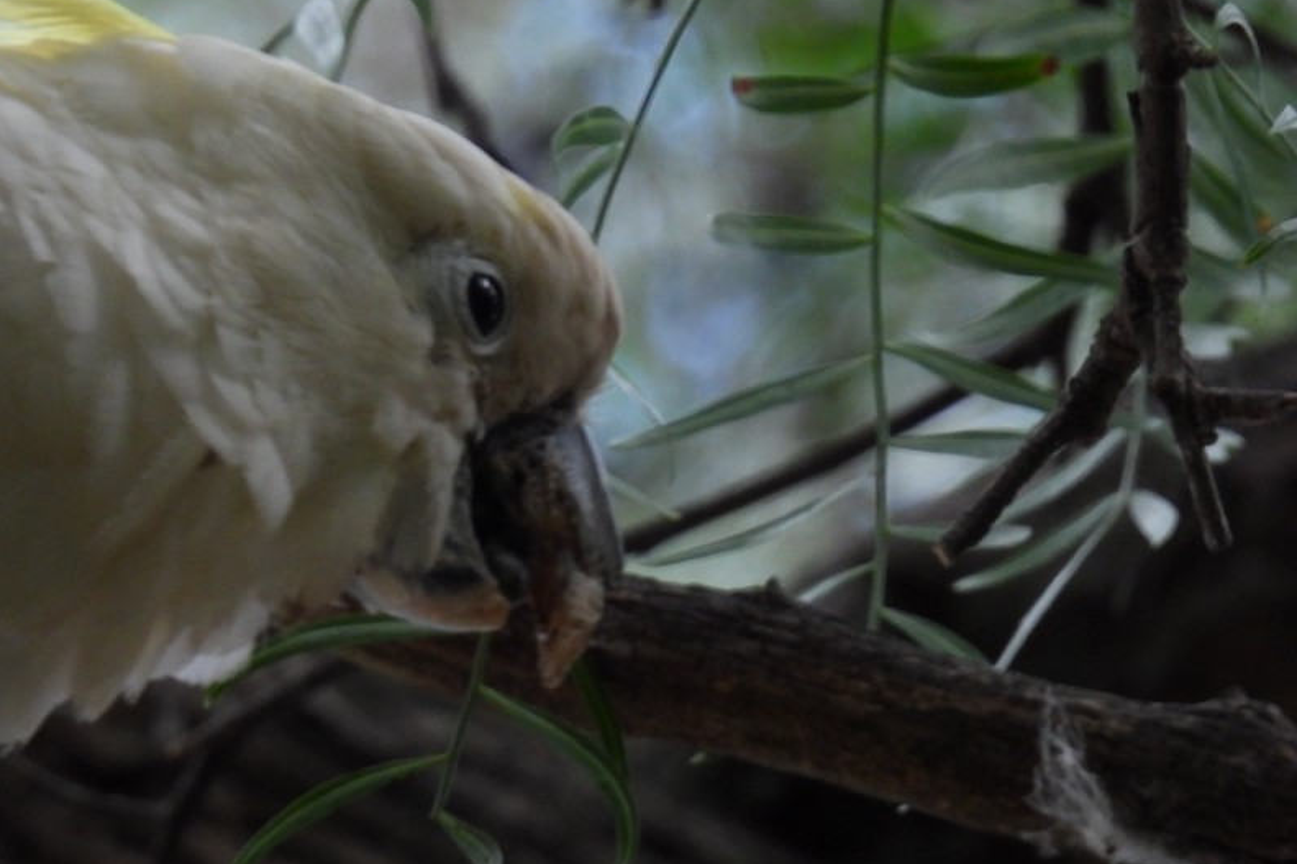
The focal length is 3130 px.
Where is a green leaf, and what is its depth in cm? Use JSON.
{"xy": [748, 402], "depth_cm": 55.7}
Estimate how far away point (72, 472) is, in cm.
50.0
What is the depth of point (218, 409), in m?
0.512
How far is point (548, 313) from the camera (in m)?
0.556
